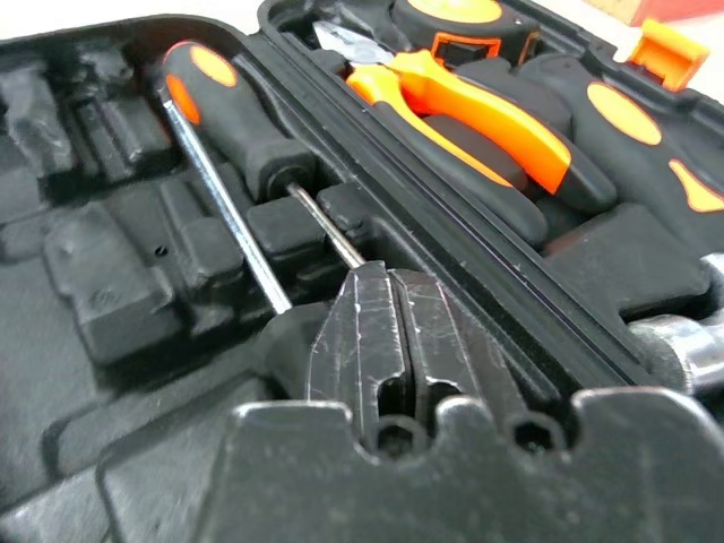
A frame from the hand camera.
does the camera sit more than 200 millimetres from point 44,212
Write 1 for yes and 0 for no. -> 0
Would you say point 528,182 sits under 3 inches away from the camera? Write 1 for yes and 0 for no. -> 0
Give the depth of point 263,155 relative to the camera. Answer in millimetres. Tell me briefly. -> From where the picture was taken, point 263,155 is about 140 millimetres away.
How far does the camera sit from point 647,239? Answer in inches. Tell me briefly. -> From the lens, point 647,239 is about 5.1 inches away.
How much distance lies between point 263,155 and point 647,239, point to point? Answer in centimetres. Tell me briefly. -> Taking depth into account, point 263,155 and point 647,239 are 11.8 centimetres apart.
